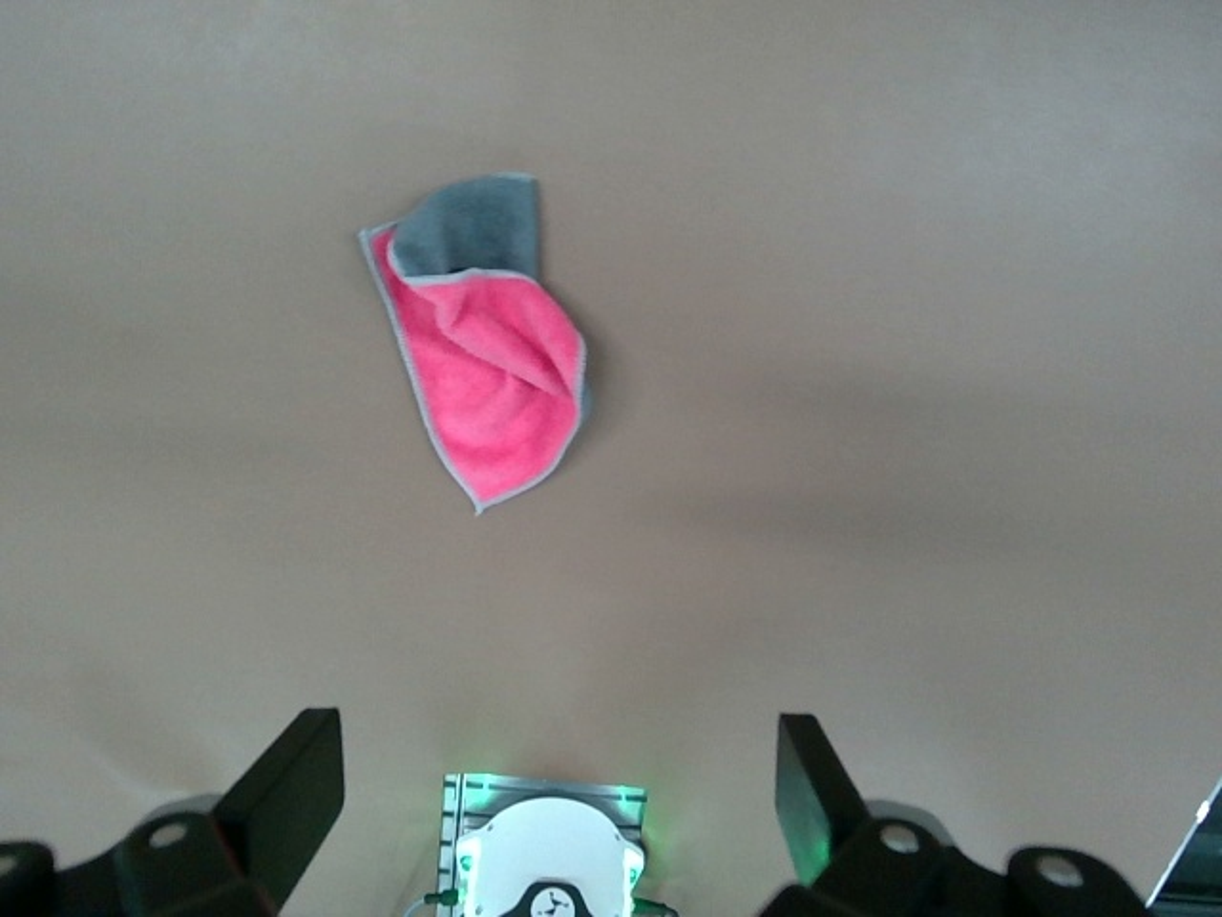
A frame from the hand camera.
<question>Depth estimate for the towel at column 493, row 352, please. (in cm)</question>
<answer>Somewhere near 51.5 cm.</answer>
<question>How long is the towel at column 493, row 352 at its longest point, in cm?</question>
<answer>Estimated 22.3 cm.</answer>
